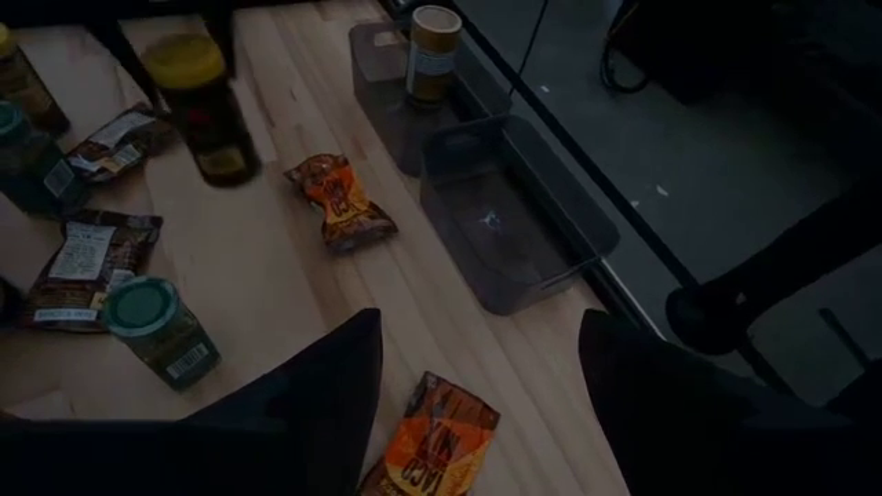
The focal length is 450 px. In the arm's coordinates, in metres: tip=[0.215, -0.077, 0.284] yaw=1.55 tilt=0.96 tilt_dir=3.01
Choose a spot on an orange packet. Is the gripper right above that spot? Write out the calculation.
Orange packet: at (433, 459)
Spot straight below the gripper: (401, 479)
Gap right in the image: about 0.025 m
Gap up in the image: about 0.016 m
Image right, in the arm's axes = (cos(yaw), sin(yaw)) = (cos(1.55), sin(1.55)) = (0.021, 1.000)
Image up, in the arm's axes = (-sin(yaw), cos(yaw)) = (-1.000, 0.021)
Move = gap right * image right + gap up * image up = 0.025 * (0.021, 1.000) + 0.016 * (-1.000, 0.021) = (-0.015, 0.025) m
Goal = tip + move = (0.215, -0.077) + (-0.015, 0.025) = (0.200, -0.052) m
Distance to move = sqrt((-0.015)^2 + 0.025^2) = 0.029 m
Lined up (within 0.02 m)? 0.029 >= 0.02, so no
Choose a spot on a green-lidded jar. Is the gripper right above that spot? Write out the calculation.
Green-lidded jar: at (148, 318)
Spot straight below the gripper: (401, 479)
Gap right in the image: about -0.173 m
Gap up in the image: about 0.076 m
Image right, in the arm's axes = (cos(yaw), sin(yaw)) = (cos(1.55), sin(1.55)) = (0.021, 1.000)
Image up, in the arm's axes = (-sin(yaw), cos(yaw)) = (-1.000, 0.021)
Move = gap right * image right + gap up * image up = -0.173 * (0.021, 1.000) + 0.076 * (-1.000, 0.021) = (-0.080, -0.171) m
Goal = tip + move = (0.215, -0.077) + (-0.080, -0.171) = (0.135, -0.248) m
Distance to move = sqrt((-0.080)^2 + (-0.171)^2) = 0.189 m
Lined up (within 0.02 m)? 0.189 >= 0.02, so no
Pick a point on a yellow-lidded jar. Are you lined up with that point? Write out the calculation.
Yellow-lidded jar: at (185, 66)
Spot straight below the gripper: (401, 479)
Gap right in the image: about -0.162 m
Gap up in the image: about 0.209 m
Image right, in the arm's axes = (cos(yaw), sin(yaw)) = (cos(1.55), sin(1.55)) = (0.021, 1.000)
Image up, in the arm's axes = (-sin(yaw), cos(yaw)) = (-1.000, 0.021)
Move = gap right * image right + gap up * image up = -0.162 * (0.021, 1.000) + 0.209 * (-1.000, 0.021) = (-0.212, -0.158) m
Goal = tip + move = (0.215, -0.077) + (-0.212, -0.158) = (0.003, -0.235) m
Distance to move = sqrt((-0.212)^2 + (-0.158)^2) = 0.264 m
Lined up (within 0.02 m)? 0.264 >= 0.02, so no
